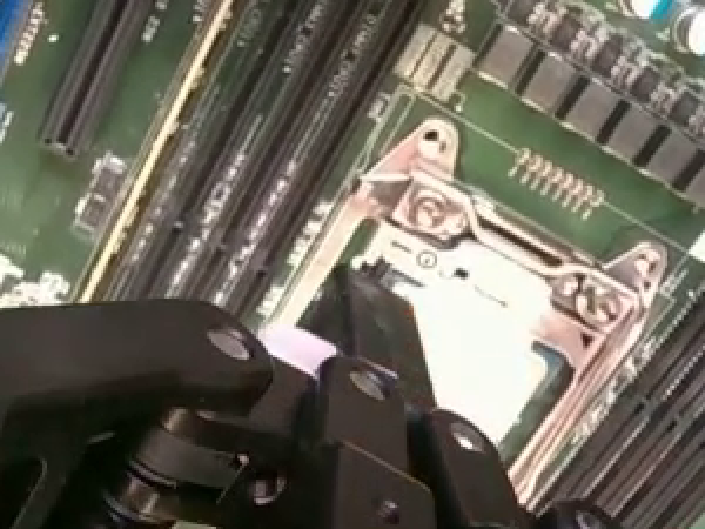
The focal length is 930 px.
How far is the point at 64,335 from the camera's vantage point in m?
0.093

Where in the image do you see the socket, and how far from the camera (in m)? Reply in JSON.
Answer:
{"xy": [520, 276], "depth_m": 0.205}

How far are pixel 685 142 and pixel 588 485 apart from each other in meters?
0.087

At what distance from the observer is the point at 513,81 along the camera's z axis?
0.187 metres

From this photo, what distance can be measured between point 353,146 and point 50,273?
0.072 m

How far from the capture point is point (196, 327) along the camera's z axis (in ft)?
0.365

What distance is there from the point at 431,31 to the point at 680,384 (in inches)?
4.00

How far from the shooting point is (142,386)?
0.311 feet

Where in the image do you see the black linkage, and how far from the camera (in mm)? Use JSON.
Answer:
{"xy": [50, 473], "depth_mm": 91}

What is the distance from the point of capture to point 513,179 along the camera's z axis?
0.662 ft

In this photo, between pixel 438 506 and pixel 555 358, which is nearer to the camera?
pixel 438 506

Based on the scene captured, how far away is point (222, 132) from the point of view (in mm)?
194

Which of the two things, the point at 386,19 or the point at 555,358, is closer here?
the point at 386,19

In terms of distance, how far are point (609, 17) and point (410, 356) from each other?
0.089 meters

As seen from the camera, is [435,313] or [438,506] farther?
[435,313]

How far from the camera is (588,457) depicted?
227 millimetres

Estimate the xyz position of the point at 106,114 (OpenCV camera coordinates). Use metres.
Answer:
(-0.050, -0.030, 0.192)

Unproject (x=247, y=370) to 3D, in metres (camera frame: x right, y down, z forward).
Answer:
(-0.012, 0.013, 0.110)

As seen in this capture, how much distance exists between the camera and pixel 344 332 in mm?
143
